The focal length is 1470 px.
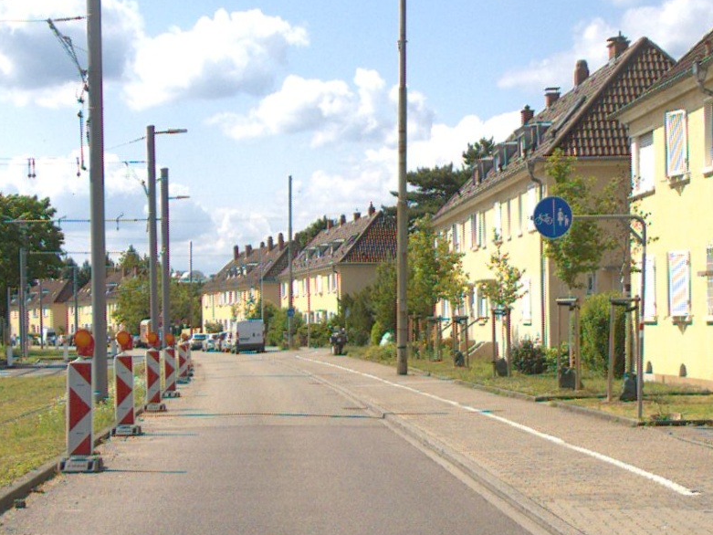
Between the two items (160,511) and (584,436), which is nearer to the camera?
(160,511)

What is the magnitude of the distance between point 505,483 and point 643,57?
3675 centimetres

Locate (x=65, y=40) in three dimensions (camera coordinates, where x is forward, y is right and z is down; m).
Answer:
(28.48, -5.61, -4.16)

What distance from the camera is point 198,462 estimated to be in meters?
17.5

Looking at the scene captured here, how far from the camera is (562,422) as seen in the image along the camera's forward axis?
22164mm

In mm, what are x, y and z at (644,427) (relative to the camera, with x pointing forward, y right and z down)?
(20590, 4025, 2133)

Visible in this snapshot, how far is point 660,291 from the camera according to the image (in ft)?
112

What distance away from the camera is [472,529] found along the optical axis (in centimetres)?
1155

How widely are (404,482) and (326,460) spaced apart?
2.63m

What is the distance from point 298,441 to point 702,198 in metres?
13.8

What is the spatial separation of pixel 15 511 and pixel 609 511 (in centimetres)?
507

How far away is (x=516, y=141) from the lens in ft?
185

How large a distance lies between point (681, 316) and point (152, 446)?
16159mm

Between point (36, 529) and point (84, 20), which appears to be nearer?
point (36, 529)

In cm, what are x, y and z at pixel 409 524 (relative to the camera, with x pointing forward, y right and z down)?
(1185, 43, 198)

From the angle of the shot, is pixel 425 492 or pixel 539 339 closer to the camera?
pixel 425 492

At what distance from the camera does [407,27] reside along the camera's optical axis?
154ft

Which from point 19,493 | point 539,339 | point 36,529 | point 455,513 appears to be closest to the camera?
point 36,529

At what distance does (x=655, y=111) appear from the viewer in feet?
113

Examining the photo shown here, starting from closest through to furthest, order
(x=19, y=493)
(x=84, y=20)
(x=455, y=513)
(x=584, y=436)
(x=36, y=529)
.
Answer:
(x=36, y=529) → (x=455, y=513) → (x=19, y=493) → (x=584, y=436) → (x=84, y=20)

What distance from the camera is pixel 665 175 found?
3270cm

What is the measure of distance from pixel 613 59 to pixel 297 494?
134 feet

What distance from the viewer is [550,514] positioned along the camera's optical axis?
12104 millimetres
